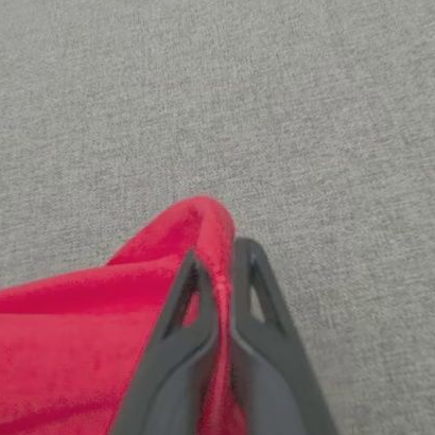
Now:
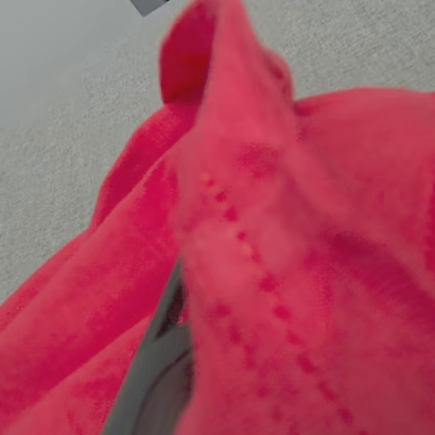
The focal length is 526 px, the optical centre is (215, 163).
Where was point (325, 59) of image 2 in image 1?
[284, 95]
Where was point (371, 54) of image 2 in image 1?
[342, 106]
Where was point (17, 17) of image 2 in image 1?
out of view
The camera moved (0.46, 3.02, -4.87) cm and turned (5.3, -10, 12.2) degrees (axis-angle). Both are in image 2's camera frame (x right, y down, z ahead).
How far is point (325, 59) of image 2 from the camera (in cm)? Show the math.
In image 1: (284, 95)
Lens distortion: small
Without the rotation = (284, 95) rotated by (-5.3, 10, -12.2) degrees = (367, 119)
Parallax in y = 119 - 59 = 60 px
Pixels from centre = 119 - 163 = -44 px
Depth = (focal length · move down - pixels from centre · move ahead) / parallax = (526 · 3.02 - (-44) · (-4.87)) / 60 = (1588.52 - 214.28) / 60 = 1374.24 / 60 = 22.9 cm
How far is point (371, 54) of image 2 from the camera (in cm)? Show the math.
In image 1: (342, 106)
Lens distortion: small
Without the rotation = (342, 106) rotated by (-5.3, 10, -12.2) degrees = (431, 116)
Parallax in y = 116 - 54 = 62 px
Pixels from centre = 116 - 163 = -47 px
Depth = (focal length · move down - pixels from centre · move ahead) / parallax = (526 · 3.02 - (-47) · (-4.87)) / 62 = (1588.52 - 228.89) / 62 = 1359.63 / 62 = 21.9 cm
